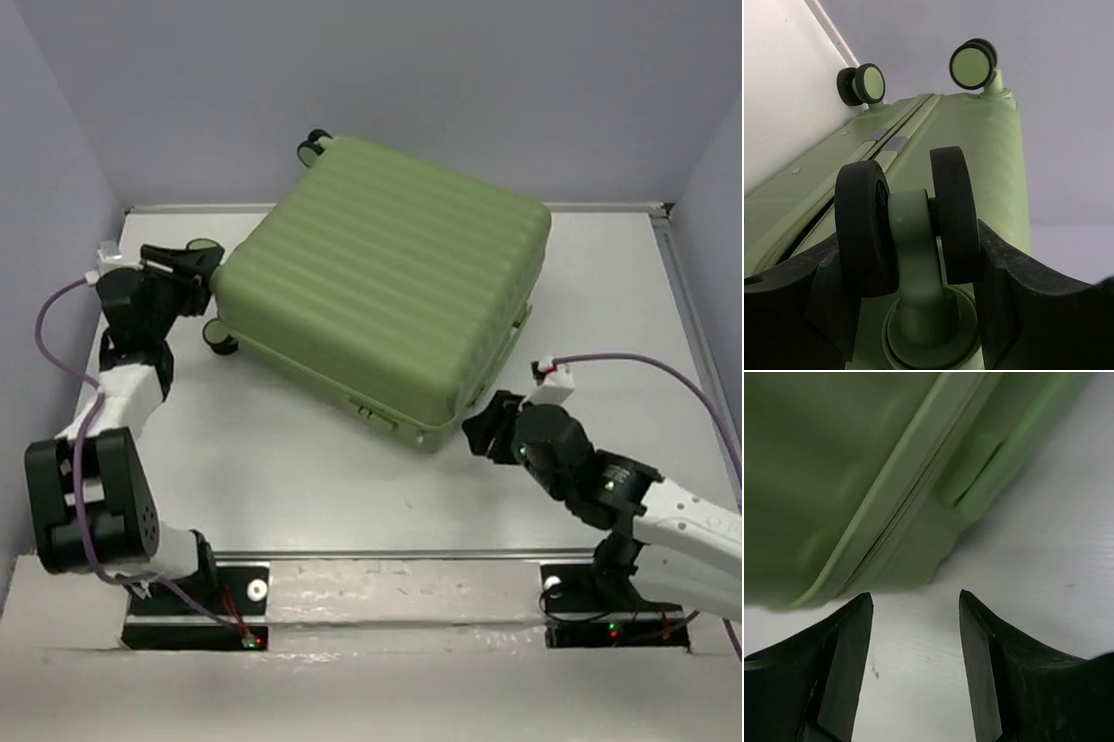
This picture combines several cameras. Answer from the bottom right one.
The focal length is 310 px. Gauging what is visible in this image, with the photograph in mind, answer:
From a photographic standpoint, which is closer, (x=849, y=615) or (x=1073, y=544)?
(x=849, y=615)

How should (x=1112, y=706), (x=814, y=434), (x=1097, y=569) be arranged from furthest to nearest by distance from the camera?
1. (x=1097, y=569)
2. (x=814, y=434)
3. (x=1112, y=706)

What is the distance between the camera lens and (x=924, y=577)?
23.5 cm

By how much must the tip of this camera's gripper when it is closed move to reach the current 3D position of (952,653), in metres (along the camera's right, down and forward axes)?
(0.026, 0.057, 0.096)

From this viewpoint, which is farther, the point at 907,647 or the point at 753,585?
the point at 907,647

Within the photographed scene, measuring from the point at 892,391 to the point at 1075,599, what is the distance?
0.178 metres

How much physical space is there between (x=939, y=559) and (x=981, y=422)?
0.106m

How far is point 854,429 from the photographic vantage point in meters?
0.115

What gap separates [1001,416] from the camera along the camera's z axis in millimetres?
159

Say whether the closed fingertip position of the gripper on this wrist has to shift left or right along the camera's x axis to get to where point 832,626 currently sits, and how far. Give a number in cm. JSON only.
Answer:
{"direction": "left", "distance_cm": 2.4}

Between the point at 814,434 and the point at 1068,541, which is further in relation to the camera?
the point at 1068,541

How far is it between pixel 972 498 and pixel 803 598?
0.107 meters

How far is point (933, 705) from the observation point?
0.800 feet

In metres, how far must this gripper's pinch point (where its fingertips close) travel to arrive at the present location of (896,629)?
0.131

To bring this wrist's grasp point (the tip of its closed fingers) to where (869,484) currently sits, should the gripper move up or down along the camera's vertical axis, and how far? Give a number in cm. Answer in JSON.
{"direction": "up", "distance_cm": 5.2}

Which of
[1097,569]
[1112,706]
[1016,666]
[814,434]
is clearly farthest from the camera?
[1097,569]

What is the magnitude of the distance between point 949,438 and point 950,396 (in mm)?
18

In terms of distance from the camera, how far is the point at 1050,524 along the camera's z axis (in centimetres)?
22.7

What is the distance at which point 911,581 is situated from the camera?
0.220 metres

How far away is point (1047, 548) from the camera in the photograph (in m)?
0.225

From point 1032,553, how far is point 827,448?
0.168 m

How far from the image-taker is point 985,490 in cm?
17.8

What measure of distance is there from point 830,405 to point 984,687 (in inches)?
4.20

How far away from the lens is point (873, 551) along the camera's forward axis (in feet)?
0.496

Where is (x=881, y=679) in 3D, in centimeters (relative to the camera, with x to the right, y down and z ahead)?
(-4.3, 11.1, 26.9)

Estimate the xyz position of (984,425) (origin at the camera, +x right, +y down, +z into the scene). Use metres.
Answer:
(0.029, -0.068, 0.157)

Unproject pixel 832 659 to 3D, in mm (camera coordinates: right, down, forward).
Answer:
(-27, 29, 83)
